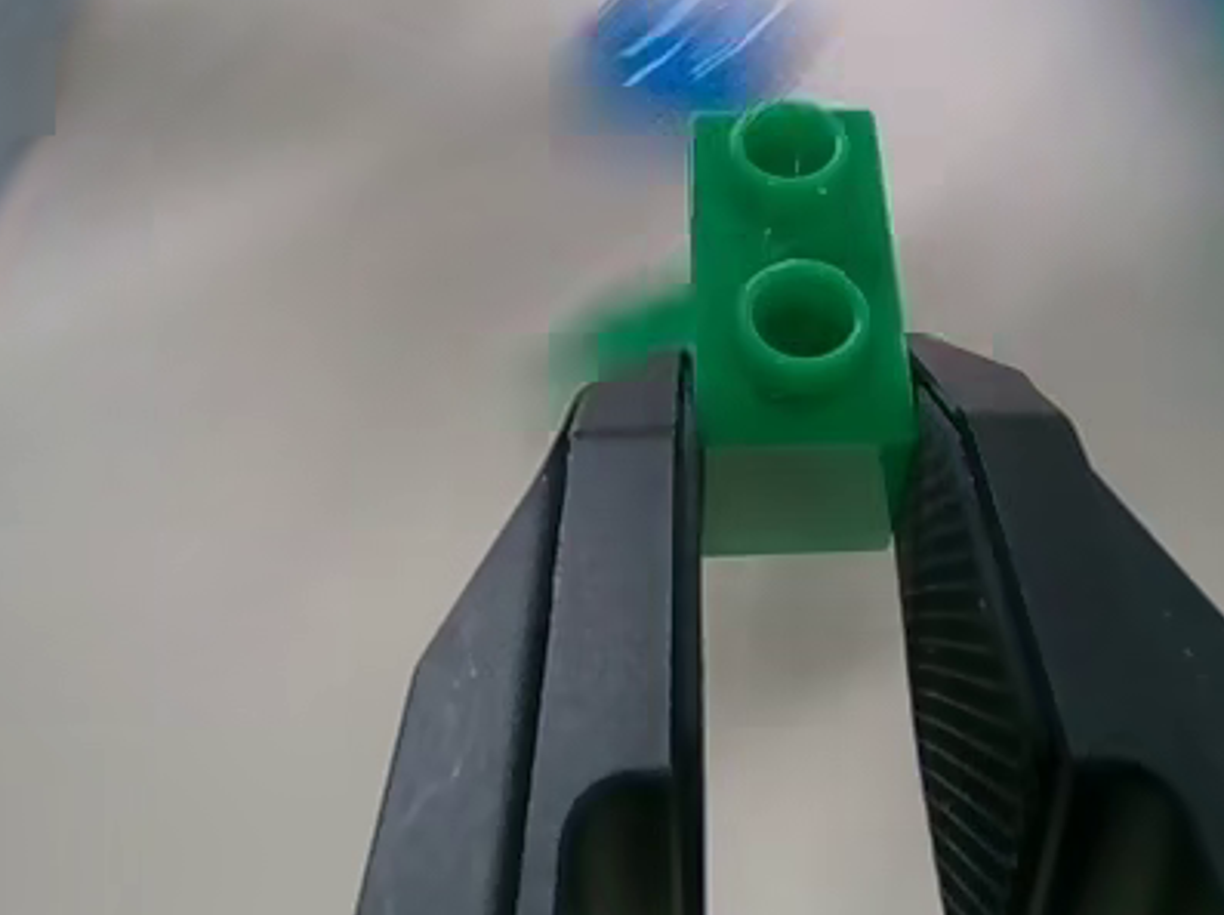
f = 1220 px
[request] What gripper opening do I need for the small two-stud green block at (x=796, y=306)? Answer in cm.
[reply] 1.6cm wide.
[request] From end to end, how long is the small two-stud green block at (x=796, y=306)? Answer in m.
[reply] It measures roughly 0.037m.
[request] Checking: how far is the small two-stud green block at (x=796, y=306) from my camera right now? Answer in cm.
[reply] 9.3cm or so.
